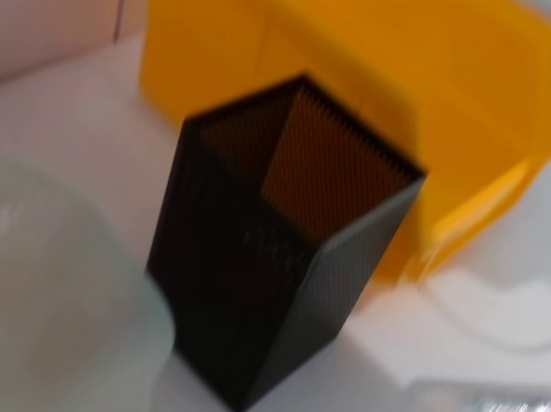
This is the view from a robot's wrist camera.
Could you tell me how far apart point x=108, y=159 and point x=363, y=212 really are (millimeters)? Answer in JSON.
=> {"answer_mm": 159}
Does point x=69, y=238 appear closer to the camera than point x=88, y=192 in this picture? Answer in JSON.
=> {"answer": true}
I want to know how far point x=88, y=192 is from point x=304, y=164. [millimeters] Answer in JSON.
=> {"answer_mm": 122}
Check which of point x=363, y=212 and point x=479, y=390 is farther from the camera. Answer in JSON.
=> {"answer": "point x=479, y=390"}
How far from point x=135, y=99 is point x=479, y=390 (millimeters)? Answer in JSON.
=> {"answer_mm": 255}
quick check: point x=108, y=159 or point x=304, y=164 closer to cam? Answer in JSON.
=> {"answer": "point x=304, y=164"}
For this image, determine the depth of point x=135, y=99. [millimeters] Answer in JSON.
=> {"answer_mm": 448}
